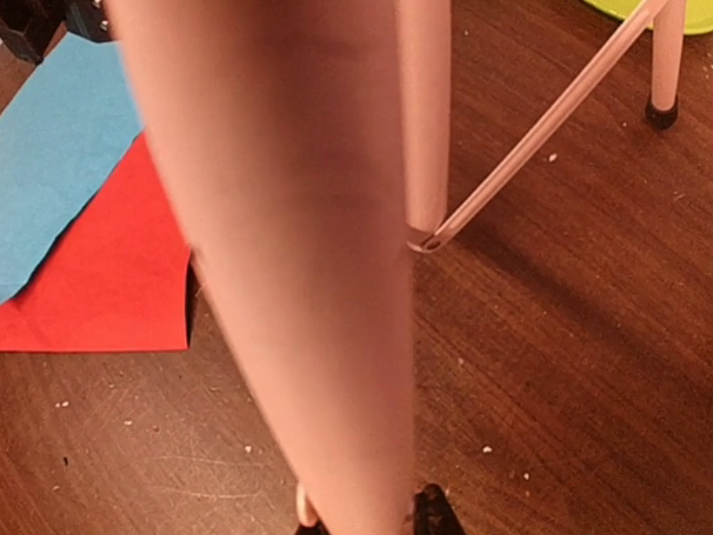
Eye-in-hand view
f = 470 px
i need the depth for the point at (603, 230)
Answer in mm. ~211 millimeters
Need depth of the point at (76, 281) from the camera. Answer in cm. ~25.7 centimeters
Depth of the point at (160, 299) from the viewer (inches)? ~9.5 inches
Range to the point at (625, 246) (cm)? ~20.6 centimeters
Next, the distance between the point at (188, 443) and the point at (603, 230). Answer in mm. ~232 millimeters
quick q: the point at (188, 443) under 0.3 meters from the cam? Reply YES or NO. YES
